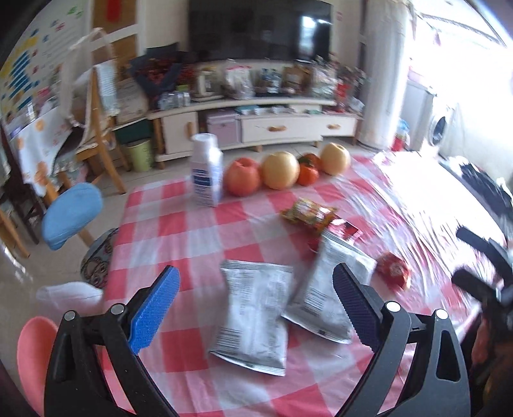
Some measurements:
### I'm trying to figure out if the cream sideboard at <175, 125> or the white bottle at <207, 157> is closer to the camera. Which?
The white bottle.

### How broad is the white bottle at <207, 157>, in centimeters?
About 5.6 centimeters.

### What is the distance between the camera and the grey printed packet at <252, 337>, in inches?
About 7.3 inches.

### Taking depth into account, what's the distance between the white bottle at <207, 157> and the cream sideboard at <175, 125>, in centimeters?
About 110.3 centimeters.

